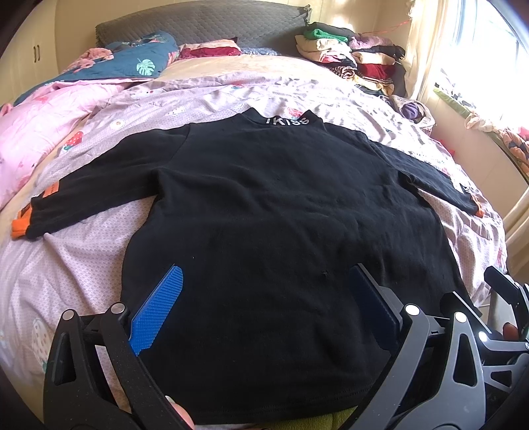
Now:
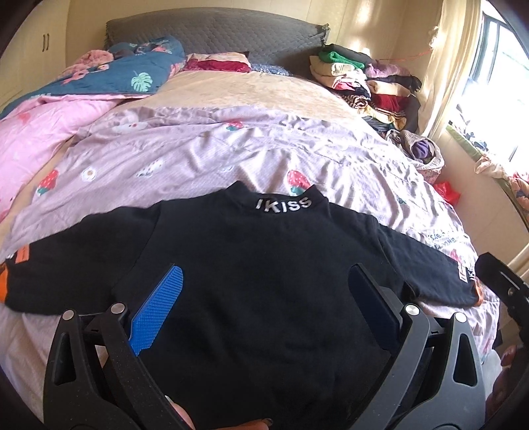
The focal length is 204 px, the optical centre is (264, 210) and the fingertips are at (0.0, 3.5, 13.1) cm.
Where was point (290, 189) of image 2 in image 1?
[291, 117]
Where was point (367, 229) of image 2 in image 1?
[358, 138]
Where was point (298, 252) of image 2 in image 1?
[304, 145]
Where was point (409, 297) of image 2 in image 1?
[405, 179]
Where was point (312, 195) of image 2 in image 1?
[308, 116]
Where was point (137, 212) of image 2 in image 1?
[170, 131]
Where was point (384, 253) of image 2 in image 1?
[376, 153]
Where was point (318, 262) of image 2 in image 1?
[322, 152]
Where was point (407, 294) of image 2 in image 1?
[403, 178]
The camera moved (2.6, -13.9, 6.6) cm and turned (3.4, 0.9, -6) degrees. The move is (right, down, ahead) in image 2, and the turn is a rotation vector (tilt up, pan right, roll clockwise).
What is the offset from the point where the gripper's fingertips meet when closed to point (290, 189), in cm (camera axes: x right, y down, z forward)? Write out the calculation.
Same point in image 1: (291, 117)
Lens distortion: too large to triangulate
Estimated depth ≈ 37.5 cm
Right of the camera ≈ 4.9 cm
Down from the camera ≈ -4.0 cm
From the fingertips = (right, down, depth) − fingertips = (4.9, -4.0, 37.5) − (0.0, 3.5, 13.1) = (4.9, -7.5, 24.4) cm
Between the fingers? no
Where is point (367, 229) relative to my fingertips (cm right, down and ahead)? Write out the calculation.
Same point in image 1: (358, 138)
Lens distortion: too large to triangulate
Estimated depth ≈ 31.6 cm
Right of the camera ≈ 17.6 cm
Down from the camera ≈ 3.1 cm
From the fingertips = (right, down, depth) − fingertips = (17.6, 3.1, 31.6) − (0.0, 3.5, 13.1) = (17.6, -0.4, 18.5) cm
Between the fingers? no
